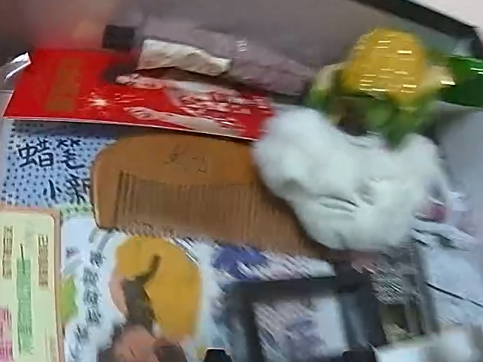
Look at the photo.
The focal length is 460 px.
1. Which side of the wooden comb located at (151, 182), left or right, should a spoon go if it must sit between the wooden comb located at (151, 182) and the fluffy white plush located at (355, 193) in the picture?
right
2. Which object has less sideways clearance from the picture's left border, the fluffy white plush located at (355, 193) or the wooden comb located at (151, 182)?
the wooden comb
